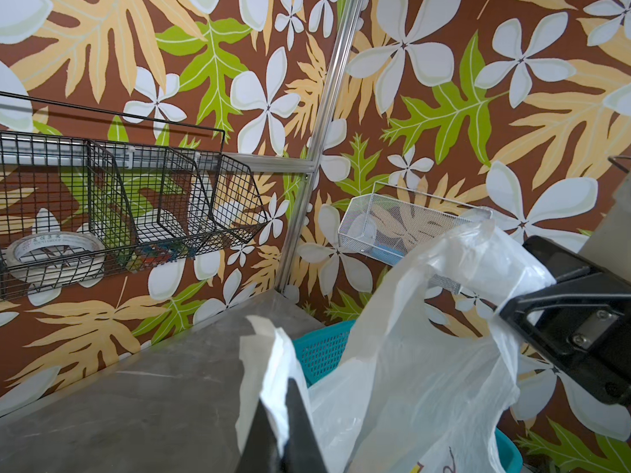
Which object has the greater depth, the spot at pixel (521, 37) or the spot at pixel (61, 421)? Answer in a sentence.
Of the spot at pixel (521, 37) and the spot at pixel (61, 421), the more remote from the camera is the spot at pixel (521, 37).

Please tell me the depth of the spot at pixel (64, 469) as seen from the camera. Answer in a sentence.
Along the camera's viewing axis, the spot at pixel (64, 469) is 35.5cm out.

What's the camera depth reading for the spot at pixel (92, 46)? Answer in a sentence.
The distance between the lens and the spot at pixel (92, 46) is 32.4cm.

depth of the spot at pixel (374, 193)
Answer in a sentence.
From where the picture was taken, the spot at pixel (374, 193) is about 77.8cm away.

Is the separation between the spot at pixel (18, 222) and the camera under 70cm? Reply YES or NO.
YES

